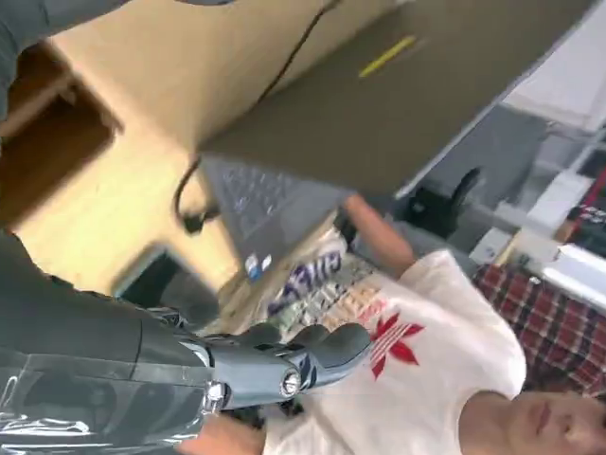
viewer distance to the white shirt @ column 438, row 332	0.776m
the spot at column 68, row 171 ↔ the white shirt @ column 438, row 332 distance	0.722m
the spot at column 345, row 126 depth value	0.306m
the spot at column 131, row 144 depth (from camera)	0.332m
the spot at column 68, row 171 distance from viewpoint	0.197m
